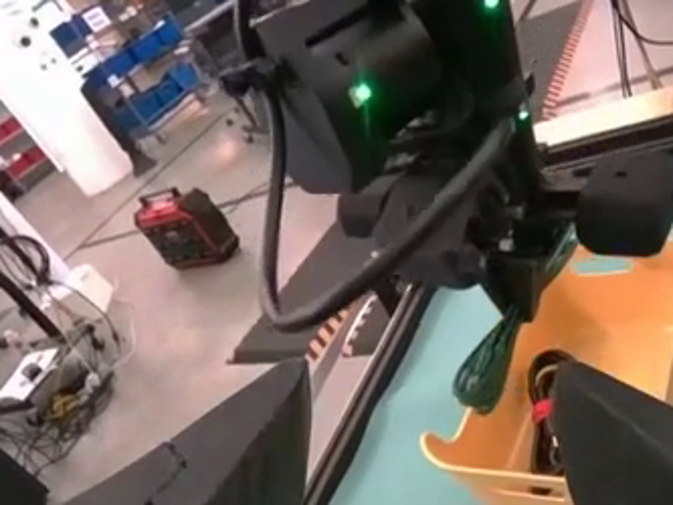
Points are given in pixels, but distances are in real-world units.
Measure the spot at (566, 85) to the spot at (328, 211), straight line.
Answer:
About 48.6 in, straight-line.
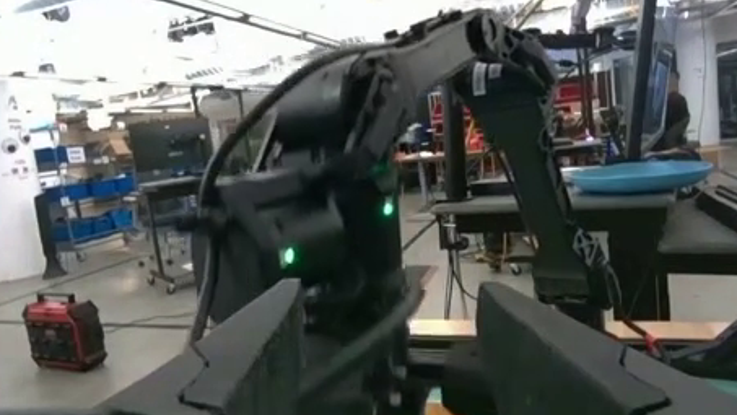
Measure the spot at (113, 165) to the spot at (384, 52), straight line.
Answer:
About 222.6 in, straight-line.
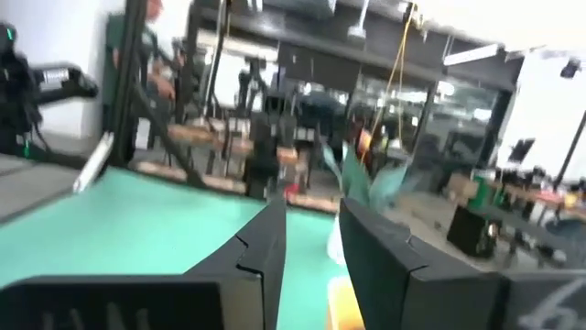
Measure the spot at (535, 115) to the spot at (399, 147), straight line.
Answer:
About 70.5 in, straight-line.
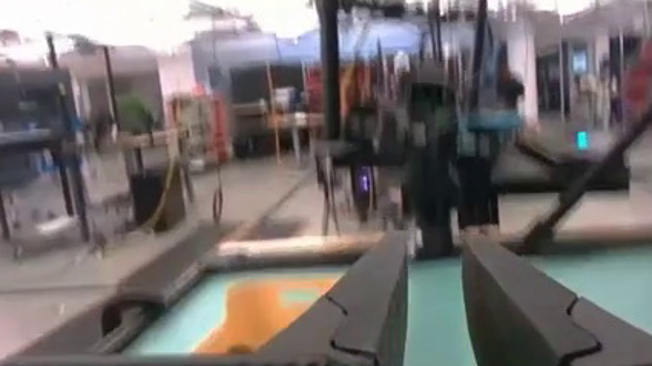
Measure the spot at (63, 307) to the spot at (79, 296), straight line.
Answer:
About 3.7 in, straight-line.
